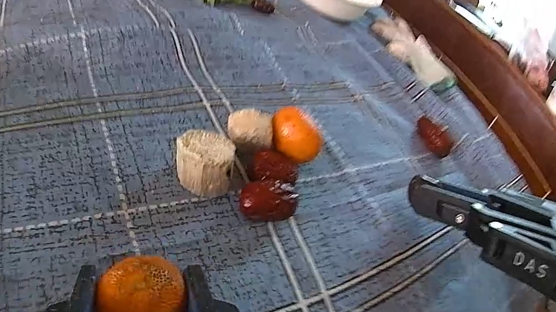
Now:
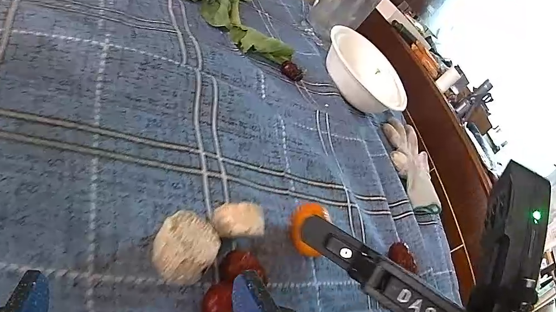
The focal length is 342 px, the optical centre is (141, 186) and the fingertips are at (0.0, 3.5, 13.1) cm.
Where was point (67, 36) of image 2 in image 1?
[48, 39]
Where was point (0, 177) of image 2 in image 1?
[23, 159]
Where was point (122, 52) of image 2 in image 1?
[99, 34]
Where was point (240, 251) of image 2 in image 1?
[260, 151]
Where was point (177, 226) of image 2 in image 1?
[189, 143]
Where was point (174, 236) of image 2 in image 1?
[189, 151]
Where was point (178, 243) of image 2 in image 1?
[194, 154]
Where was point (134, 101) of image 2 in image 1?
[123, 69]
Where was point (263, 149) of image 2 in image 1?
[257, 71]
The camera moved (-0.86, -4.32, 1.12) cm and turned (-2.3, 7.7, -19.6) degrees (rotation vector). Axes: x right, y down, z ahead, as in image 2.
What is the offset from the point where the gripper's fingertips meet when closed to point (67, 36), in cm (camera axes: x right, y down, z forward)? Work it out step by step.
Same point in image 1: (48, 39)
Lens distortion: too large to triangulate
Depth by eye ≈ 21.1 cm
Right of the camera ≈ -5.0 cm
Down from the camera ≈ -10.1 cm
Offset = (right, down, depth) - fingertips = (-5.0, -10.1, 21.1) - (0.0, 3.5, 13.1) = (-5.0, -13.6, 8.0) cm
Between the fingers? no
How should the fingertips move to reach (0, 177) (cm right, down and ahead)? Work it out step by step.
Same point in image 1: (23, 159)
Lens distortion: small
With the camera's turn undone = (23, 159) rotated by (2.3, -7.7, 19.6) degrees = (-12, 95)
Disparity in y = 95 - 177 = -82 px
Pixels from centre = 95 - 186 = -91 px
Depth = (focal length · move down - pixels from centre · move ahead) / disparity = (342 · (-4.32) - (-91) · 1.12) / (-82) = (-1477.44 - (-101.92)) / (-82) = -1375.52 / (-82) = 16.8 cm
Right of the camera ≈ -7.4 cm
Down from the camera ≈ -0.4 cm
Offset = (right, down, depth) - fingertips = (-7.4, -0.4, 16.8) - (0.0, 3.5, 13.1) = (-7.4, -3.9, 3.7) cm
Between the fingers? no
